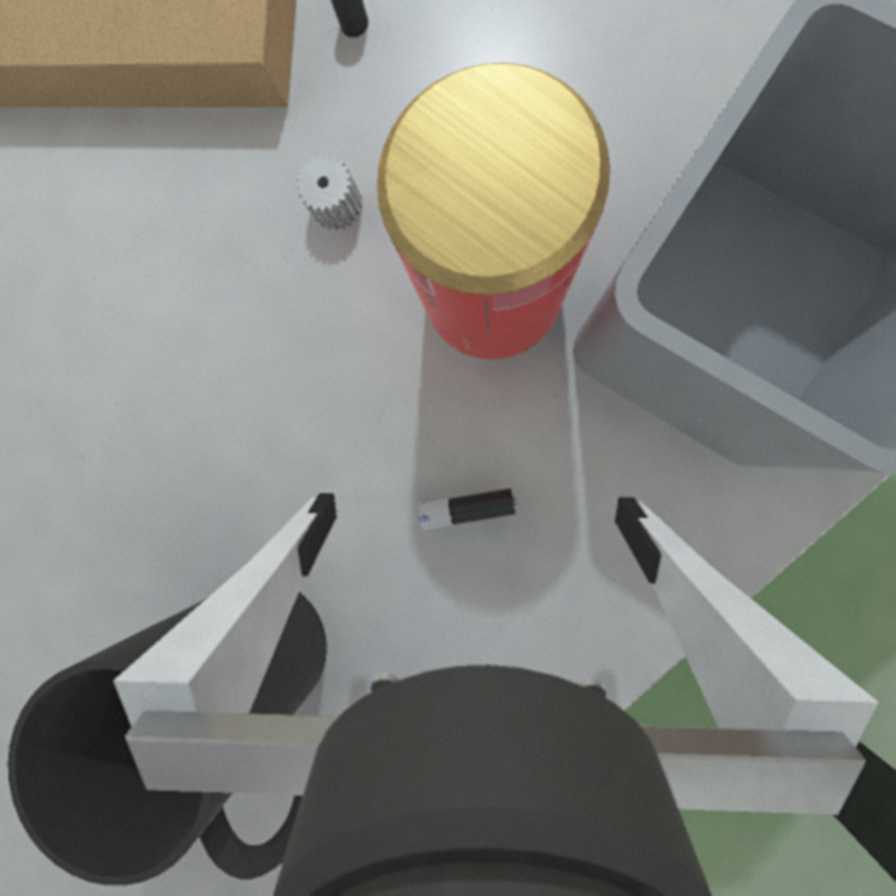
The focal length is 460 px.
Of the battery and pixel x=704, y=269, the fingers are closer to the battery.
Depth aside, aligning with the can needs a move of 0.4 cm right and 10.4 cm up.
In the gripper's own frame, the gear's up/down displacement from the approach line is 11.9 cm up.
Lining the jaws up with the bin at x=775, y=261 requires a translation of 15.3 cm right and 8.6 cm up.
